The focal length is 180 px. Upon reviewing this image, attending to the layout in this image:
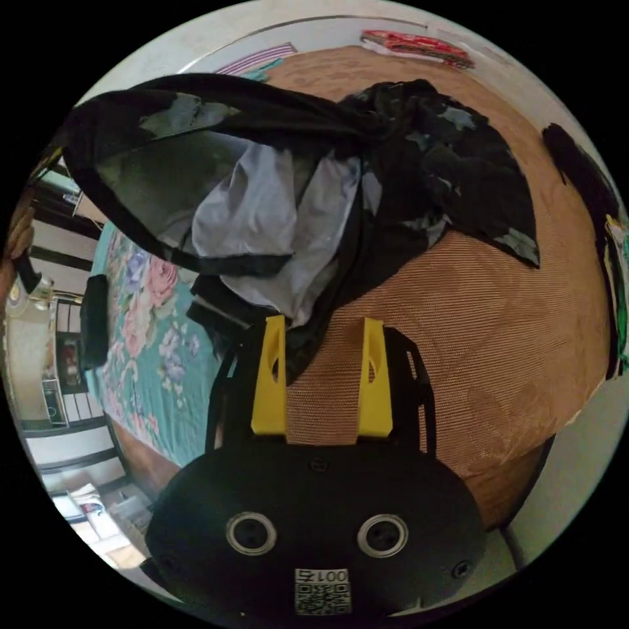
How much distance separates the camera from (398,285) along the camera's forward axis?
0.563 feet

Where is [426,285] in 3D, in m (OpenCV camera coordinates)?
(0.114, -0.036, 0.164)

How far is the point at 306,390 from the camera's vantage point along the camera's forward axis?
17.0 centimetres

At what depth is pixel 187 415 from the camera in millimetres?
207

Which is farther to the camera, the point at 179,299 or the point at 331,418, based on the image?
the point at 179,299

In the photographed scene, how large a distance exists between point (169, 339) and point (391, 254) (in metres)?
0.327

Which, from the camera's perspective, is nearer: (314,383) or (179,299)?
(314,383)

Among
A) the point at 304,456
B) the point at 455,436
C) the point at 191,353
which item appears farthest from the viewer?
the point at 191,353

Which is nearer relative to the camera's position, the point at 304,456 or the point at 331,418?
the point at 304,456

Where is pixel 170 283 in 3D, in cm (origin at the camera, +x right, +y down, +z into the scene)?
(-24.4, -6.4, 25.0)

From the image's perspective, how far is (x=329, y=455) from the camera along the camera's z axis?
0.047 m

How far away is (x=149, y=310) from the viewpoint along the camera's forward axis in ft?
0.864

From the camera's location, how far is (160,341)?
24.3 centimetres

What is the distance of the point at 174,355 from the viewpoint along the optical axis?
22.9cm

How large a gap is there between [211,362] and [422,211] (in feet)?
0.992

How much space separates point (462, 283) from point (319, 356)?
170mm

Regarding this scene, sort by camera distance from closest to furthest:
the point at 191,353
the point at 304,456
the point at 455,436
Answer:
the point at 304,456, the point at 455,436, the point at 191,353

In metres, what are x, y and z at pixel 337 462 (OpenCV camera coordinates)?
(0.007, 0.042, 0.045)

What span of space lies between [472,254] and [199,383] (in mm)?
369

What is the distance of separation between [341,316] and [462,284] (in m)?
0.137

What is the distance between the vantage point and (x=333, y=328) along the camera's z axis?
0.574ft

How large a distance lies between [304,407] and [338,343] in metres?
0.071

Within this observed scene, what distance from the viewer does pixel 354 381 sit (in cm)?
16.1
